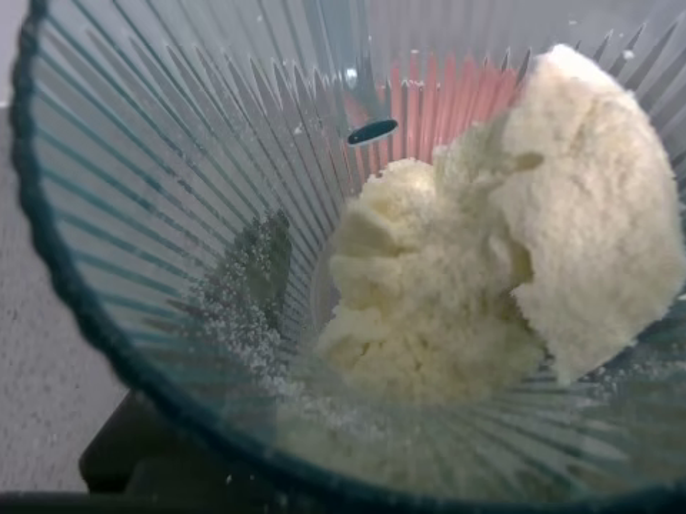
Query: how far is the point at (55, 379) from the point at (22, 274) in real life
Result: The distance is about 9.9 centimetres.
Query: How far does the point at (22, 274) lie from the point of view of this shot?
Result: The point at (22, 274) sits about 38.8 centimetres away.
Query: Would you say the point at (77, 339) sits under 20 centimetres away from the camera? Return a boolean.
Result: false
